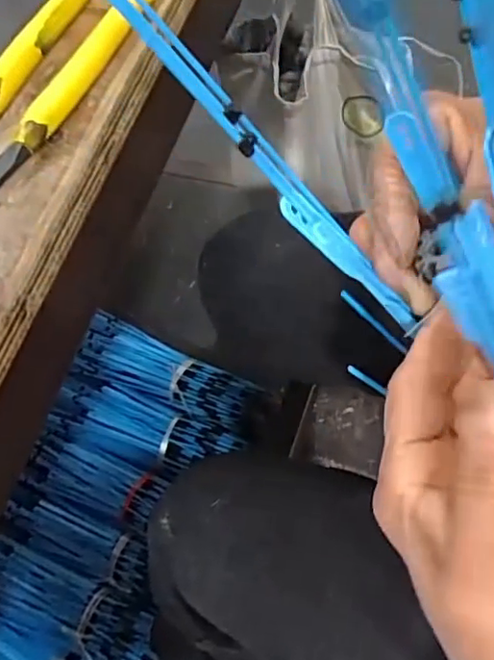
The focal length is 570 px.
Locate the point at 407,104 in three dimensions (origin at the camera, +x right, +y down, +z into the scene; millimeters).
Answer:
(59, -81, 196)

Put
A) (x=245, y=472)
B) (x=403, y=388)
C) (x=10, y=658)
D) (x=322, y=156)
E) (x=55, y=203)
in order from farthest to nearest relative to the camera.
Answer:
1. (x=10, y=658)
2. (x=322, y=156)
3. (x=245, y=472)
4. (x=55, y=203)
5. (x=403, y=388)

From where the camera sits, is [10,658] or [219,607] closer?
[219,607]

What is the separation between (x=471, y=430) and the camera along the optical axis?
15.3cm

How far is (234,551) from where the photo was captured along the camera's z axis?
0.318 metres

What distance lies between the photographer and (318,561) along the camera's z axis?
0.306 metres

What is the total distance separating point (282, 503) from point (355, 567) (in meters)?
0.053

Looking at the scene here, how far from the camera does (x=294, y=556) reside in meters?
0.309

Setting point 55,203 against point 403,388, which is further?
point 55,203

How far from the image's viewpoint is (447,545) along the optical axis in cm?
16.2

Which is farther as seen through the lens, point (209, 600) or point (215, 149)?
point (215, 149)

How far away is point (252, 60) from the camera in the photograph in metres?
0.626

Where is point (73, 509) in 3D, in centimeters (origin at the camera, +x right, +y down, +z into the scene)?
(-26.6, 27.9, 94.5)

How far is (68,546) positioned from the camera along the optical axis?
0.929 m

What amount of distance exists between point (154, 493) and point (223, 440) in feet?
0.425

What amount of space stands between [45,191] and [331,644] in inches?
10.03

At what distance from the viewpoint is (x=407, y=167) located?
0.209 m

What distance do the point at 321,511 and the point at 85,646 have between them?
0.697 meters

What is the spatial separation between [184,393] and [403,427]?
2.544 feet

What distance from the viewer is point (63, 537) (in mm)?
934

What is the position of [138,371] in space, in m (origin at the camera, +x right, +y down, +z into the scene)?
(-0.178, 0.069, 1.003)

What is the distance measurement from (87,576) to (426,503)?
2.786 feet

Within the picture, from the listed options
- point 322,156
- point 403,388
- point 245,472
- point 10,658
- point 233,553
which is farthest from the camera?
point 10,658
